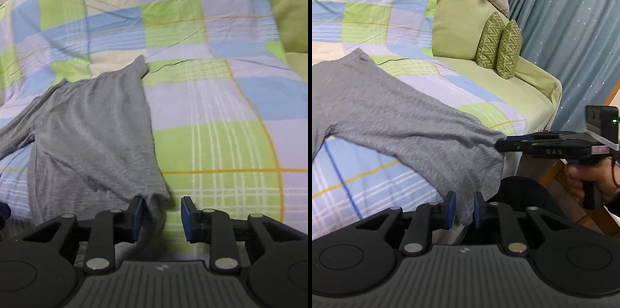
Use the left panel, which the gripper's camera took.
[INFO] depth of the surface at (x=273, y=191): 152mm
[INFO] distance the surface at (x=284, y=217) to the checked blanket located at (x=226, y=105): 154mm
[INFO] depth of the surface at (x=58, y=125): 325mm
